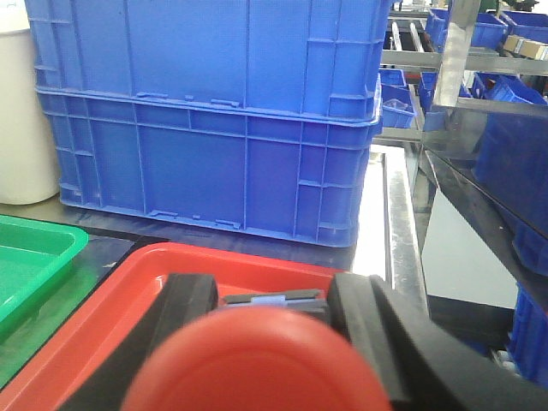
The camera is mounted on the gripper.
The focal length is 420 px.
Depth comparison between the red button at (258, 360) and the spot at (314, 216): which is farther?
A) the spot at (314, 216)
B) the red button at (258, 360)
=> A)
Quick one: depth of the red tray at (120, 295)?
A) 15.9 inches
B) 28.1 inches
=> A)
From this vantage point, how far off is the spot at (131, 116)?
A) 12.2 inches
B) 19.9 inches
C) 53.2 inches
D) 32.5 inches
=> B)
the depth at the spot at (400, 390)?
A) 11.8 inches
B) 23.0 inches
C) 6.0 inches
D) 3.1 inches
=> D)
